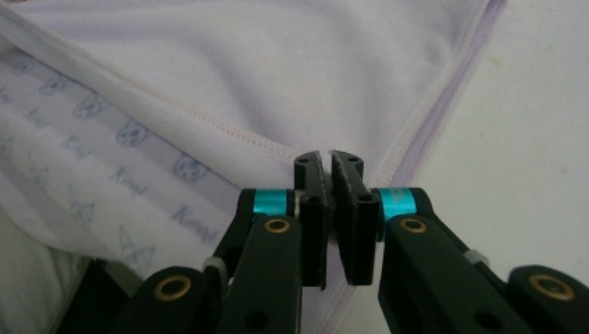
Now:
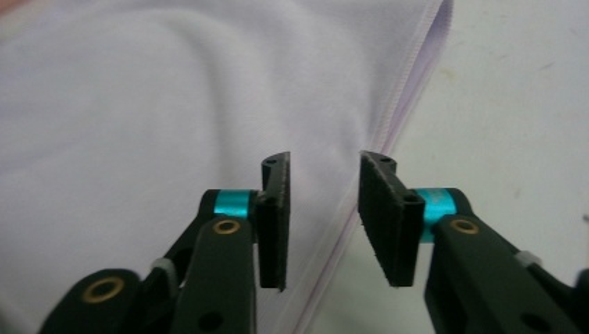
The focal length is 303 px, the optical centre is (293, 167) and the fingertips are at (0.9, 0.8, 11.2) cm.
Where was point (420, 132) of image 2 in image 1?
[468, 113]
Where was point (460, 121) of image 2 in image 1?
[507, 105]
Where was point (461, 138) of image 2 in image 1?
[509, 120]
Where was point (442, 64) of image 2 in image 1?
[490, 53]
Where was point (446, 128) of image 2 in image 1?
[494, 110]
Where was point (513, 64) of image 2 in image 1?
[560, 55]
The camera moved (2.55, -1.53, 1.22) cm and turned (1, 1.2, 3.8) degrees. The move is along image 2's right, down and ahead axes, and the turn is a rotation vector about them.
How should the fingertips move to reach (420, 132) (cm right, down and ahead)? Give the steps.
In image 1: (468, 113)
Lens distortion: small
With the camera's turn undone = (468, 113) rotated by (-1, -1.2, -3.8) degrees = (455, 108)
Parallax in x = 455 - 420 = 35 px
Pixels from centre = 455 - 293 = 162 px
Depth = (focal length * move right - pixels from centre * move ahead) / parallax = (303 * 2.55 - 162 * 1.22) / 35 = (772.65 - 197.64) / 35 = 575.01 / 35 = 16.4 cm
Right of the camera = (x - centre x) * depth / focal length = (420 - 293) * 16.4 / 303 = 6.9 cm
Down from the camera = (y - centre y) * depth / focal length = (132 - 167) * 16.4 / 303 = -1.9 cm
From the fingertips = (right, down, depth) - fingertips = (6.9, -1.9, 16.4) - (0.9, 0.8, 11.2) = (6.0, -2.7, 5.2) cm
If I closed now, would that point be between the fingertips? no
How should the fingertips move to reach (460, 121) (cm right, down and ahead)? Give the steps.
In image 1: (507, 105)
Lens distortion: small
With the camera's turn undone = (507, 105) rotated by (-1, -1.2, -3.8) degrees = (493, 98)
Parallax in x = 493 - 460 = 33 px
Pixels from centre = 493 - 293 = 200 px
Depth = (focal length * move right - pixels from centre * move ahead) / parallax = (303 * 2.55 - 200 * 1.22) / 33 = (772.65 - 244) / 33 = 528.65 / 33 = 16.0 cm
Right of the camera = (x - centre x) * depth / focal length = (460 - 293) * 16.0 / 303 = 8.8 cm
Down from the camera = (y - centre y) * depth / focal length = (121 - 167) * 16.0 / 303 = -2.4 cm
From the fingertips = (right, down, depth) - fingertips = (8.8, -2.4, 16.0) - (0.9, 0.8, 11.2) = (7.9, -3.2, 4.8) cm
If I closed now, would that point be between the fingertips? no
